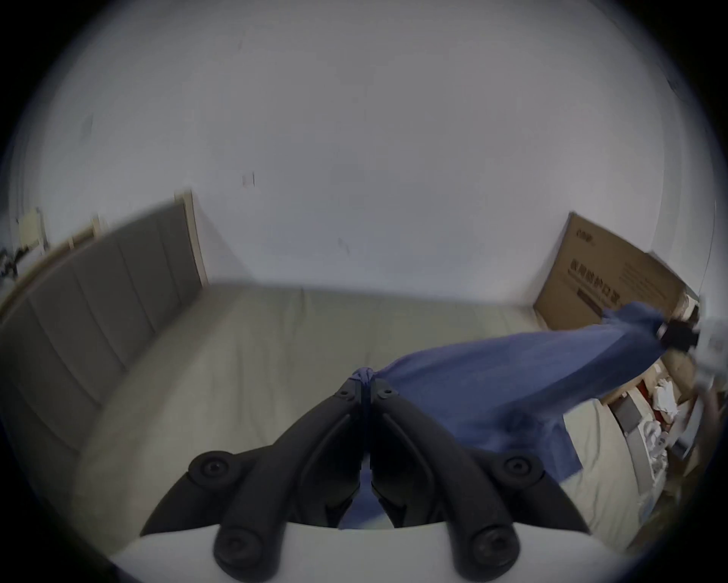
(1) What is the distance between the camera and the surface at (413,341)?
Solution: 584 mm
(2) whats closer to the camera the surface at (203,243) or the surface at (446,172)
Solution: the surface at (446,172)
(3) Figure out whether the surface at (328,117) or the surface at (200,268) is nearer the camera.
Solution: the surface at (328,117)
